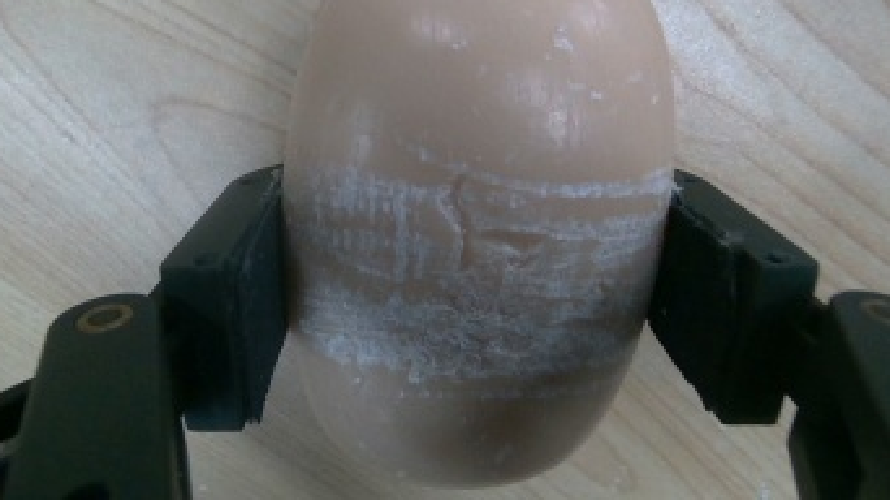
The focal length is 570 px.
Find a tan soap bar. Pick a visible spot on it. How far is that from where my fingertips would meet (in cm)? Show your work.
Where the fingertips would meet: at (475, 220), depth ≈ 11.2 cm
Tan soap bar: at (480, 217), depth ≈ 7.0 cm
Forward = object depth − fingertip depth = 7.0 − 11.2 = -4.2 cm
Right of the fingertips ≈ -0.3 cm
Down from the fingertips ≈ -0.3 cm
Distance = √(forward² + right² + down²) = √((-4.2)² + (-0.3)² + (-0.3)²) = 4.2 cm
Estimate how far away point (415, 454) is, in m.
0.080
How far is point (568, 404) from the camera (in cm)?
8.1
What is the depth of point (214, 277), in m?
0.063
